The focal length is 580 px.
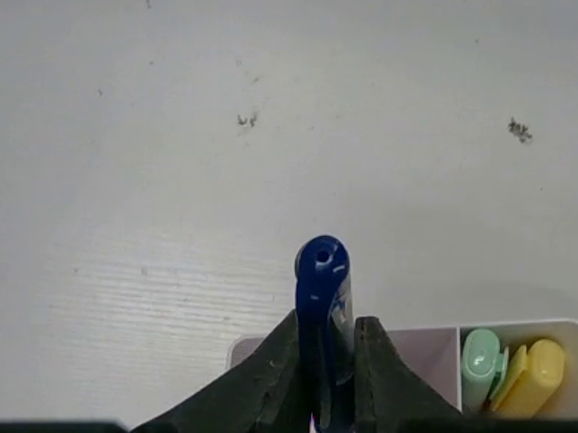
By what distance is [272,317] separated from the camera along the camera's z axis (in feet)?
1.139

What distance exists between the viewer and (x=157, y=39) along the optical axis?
44.3 centimetres

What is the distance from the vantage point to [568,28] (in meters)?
0.461

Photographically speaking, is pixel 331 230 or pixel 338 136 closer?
pixel 331 230

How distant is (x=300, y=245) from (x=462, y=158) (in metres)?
0.134

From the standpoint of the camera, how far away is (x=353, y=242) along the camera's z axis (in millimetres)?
370

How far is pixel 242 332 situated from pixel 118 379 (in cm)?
7.3

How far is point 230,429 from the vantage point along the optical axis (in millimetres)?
75

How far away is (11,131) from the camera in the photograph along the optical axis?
15.88 inches

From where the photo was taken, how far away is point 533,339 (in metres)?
0.225

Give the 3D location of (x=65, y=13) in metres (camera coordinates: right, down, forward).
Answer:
(-0.162, -0.147, 0.451)

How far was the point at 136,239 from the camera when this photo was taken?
369mm

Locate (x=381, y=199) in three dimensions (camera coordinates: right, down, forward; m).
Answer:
(0.062, -0.011, 0.385)

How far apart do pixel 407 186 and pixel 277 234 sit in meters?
0.095

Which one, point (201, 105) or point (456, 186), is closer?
point (456, 186)

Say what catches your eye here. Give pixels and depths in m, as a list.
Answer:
- blue pen (323, 268): 0.111 m
- green marker (481, 361): 0.218 m
- yellow marker (538, 374): 0.214 m

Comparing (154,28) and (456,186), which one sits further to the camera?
(154,28)

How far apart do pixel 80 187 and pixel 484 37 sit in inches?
12.62
